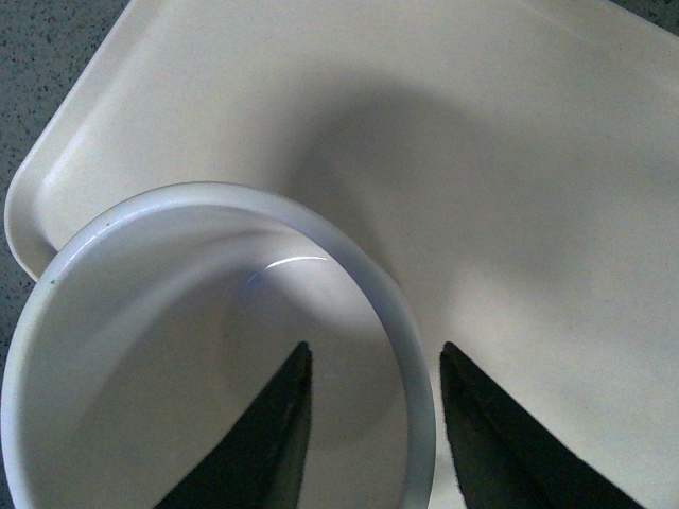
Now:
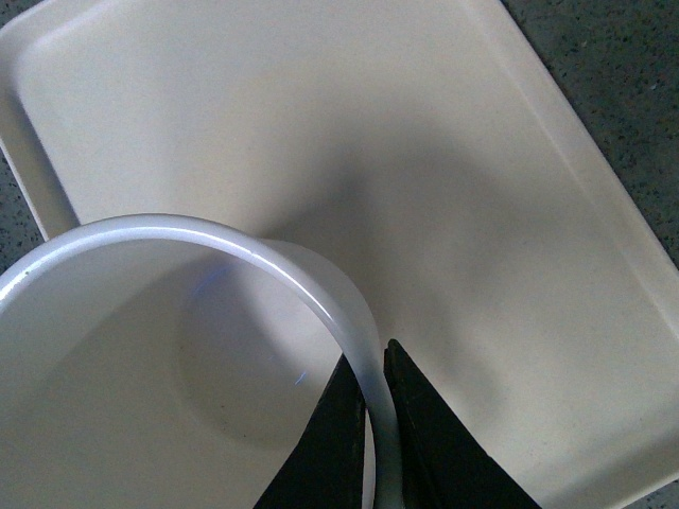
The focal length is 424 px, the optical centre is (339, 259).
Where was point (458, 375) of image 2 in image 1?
[597, 340]
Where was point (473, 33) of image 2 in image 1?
out of view
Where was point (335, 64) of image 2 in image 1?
[319, 73]
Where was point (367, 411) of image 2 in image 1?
on the gripper
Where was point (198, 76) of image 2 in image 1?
[193, 147]
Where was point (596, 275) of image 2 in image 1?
out of view
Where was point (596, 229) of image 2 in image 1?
out of view
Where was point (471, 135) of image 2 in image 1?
[492, 77]
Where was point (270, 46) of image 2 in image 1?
[248, 86]
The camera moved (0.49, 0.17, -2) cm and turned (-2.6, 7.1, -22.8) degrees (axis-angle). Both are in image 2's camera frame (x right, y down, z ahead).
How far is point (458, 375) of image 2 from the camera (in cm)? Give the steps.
In image 1: (597, 340)
Lens distortion: small
Without the rotation = (597, 340) rotated by (2.6, -7.1, 22.8) degrees = (485, 394)
Shift in x = 485 − 458 = 27 px
Pixels from centre = 485 − 339 = 146 px
Depth = (focal length × move right − pixels from centre × move ahead) / shift = (424 × 0.49 − 146 × (-2)) / 27 = (207.76 − (-292)) / 27 = 499.76 / 27 = 18.5 cm
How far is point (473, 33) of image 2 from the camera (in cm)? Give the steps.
In image 1: out of view, so can't triangulate
Depth ≈ 19.6 cm
